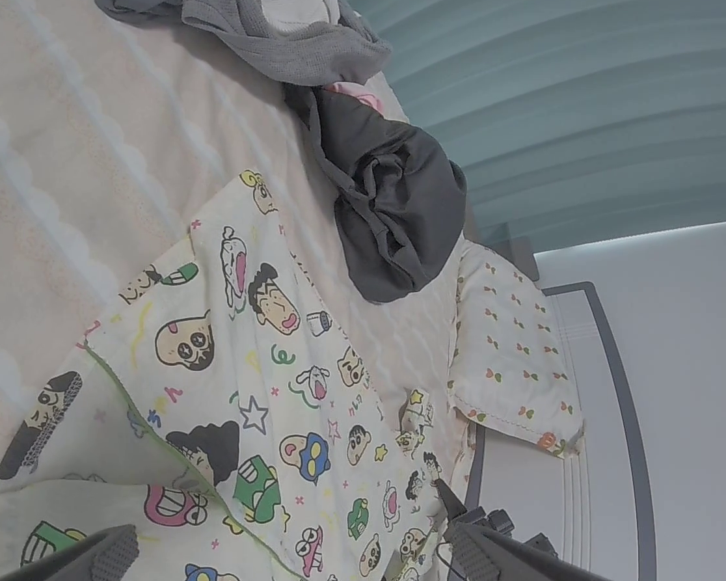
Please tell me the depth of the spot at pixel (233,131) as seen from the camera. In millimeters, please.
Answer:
It's 310 mm away.
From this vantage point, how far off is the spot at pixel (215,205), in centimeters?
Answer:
It's about 23.9 cm away.
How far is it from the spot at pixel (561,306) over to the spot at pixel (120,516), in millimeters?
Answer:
About 1393 mm.
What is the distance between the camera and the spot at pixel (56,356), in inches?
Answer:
Close to 5.1 in.
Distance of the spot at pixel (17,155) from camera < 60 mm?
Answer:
No.
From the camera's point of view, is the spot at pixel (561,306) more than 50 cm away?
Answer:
Yes.
